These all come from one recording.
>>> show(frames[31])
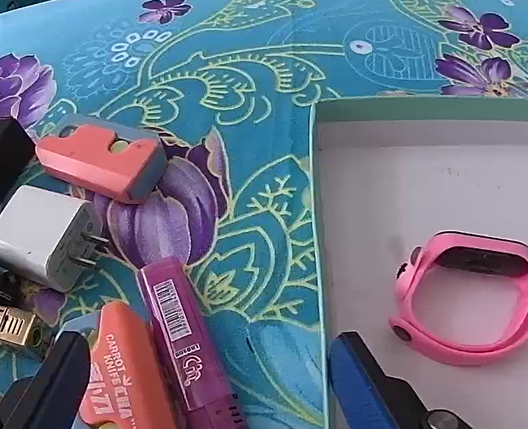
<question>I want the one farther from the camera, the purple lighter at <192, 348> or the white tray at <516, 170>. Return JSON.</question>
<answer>{"answer": "white tray"}</answer>
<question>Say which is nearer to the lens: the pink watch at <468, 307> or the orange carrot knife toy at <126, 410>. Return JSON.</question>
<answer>{"answer": "orange carrot knife toy"}</answer>
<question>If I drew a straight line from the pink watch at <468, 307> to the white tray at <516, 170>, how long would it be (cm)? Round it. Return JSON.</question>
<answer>{"answer_cm": 9}</answer>
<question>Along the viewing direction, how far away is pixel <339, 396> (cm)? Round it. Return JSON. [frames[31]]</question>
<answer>{"answer_cm": 11}</answer>
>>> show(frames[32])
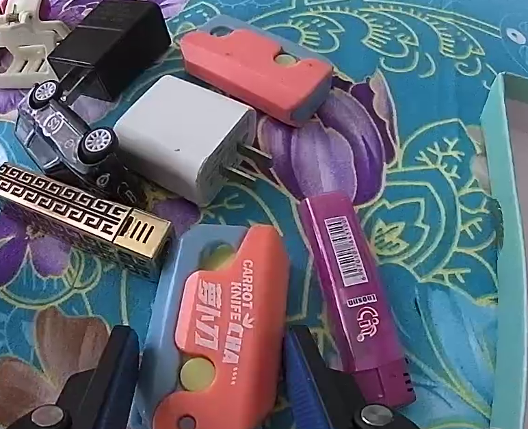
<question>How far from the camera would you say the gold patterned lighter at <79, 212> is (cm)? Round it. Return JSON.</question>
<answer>{"answer_cm": 13}</answer>
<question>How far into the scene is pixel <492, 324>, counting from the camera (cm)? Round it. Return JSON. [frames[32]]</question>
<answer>{"answer_cm": 13}</answer>
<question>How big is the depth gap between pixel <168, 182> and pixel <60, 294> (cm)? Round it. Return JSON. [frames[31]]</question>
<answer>{"answer_cm": 4}</answer>
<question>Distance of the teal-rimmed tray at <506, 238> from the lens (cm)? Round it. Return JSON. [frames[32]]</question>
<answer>{"answer_cm": 13}</answer>
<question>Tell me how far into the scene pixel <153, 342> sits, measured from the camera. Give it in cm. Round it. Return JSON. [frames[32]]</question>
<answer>{"answer_cm": 11}</answer>
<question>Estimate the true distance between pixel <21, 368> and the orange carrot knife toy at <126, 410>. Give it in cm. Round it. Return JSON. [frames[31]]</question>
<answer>{"answer_cm": 7}</answer>
